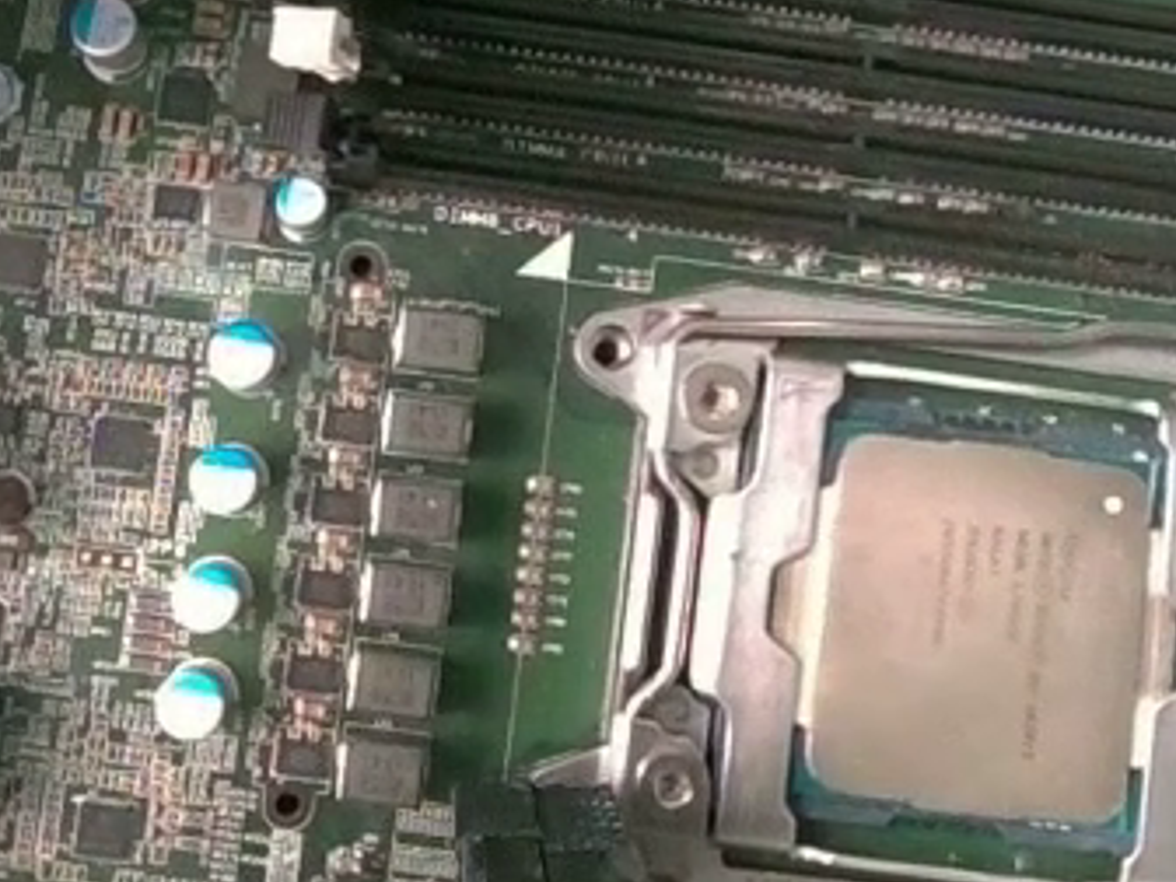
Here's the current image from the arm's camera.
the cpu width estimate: 4 cm
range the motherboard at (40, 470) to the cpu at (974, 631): 12 cm
